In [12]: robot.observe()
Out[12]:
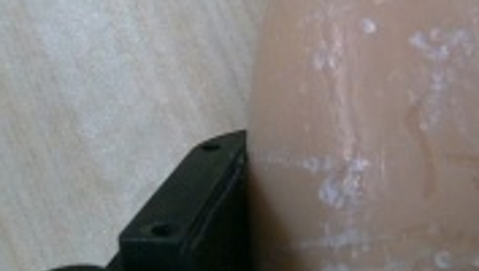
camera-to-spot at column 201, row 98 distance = 0.122 m
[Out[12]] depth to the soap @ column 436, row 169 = 0.067 m
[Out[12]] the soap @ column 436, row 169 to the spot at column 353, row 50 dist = 0.018 m
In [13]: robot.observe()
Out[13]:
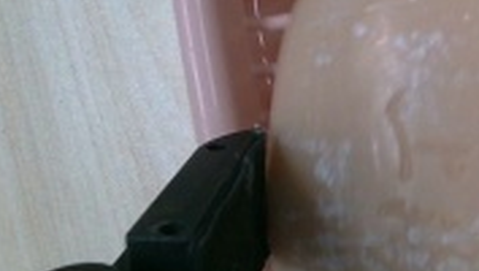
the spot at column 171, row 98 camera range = 0.148 m
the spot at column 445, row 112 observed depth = 0.069 m
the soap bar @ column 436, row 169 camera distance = 0.070 m
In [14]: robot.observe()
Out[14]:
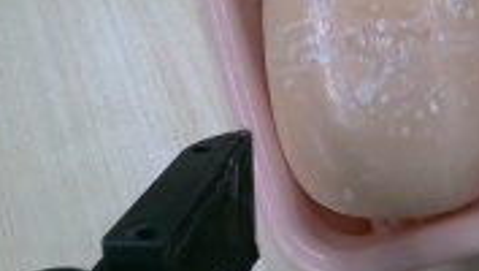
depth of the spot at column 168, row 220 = 0.071 m
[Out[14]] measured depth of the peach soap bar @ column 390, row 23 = 0.118 m
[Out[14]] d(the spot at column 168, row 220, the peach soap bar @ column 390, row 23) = 0.069 m
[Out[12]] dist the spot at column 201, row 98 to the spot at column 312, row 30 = 0.051 m
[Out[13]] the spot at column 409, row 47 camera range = 0.071 m
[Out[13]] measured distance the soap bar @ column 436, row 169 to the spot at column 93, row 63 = 0.105 m
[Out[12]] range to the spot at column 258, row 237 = 0.084 m
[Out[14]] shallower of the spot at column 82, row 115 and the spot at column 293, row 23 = The spot at column 293, row 23
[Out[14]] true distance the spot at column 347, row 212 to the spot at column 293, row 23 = 0.043 m
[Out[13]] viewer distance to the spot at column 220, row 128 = 0.112 m
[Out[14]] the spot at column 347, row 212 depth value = 0.129 m
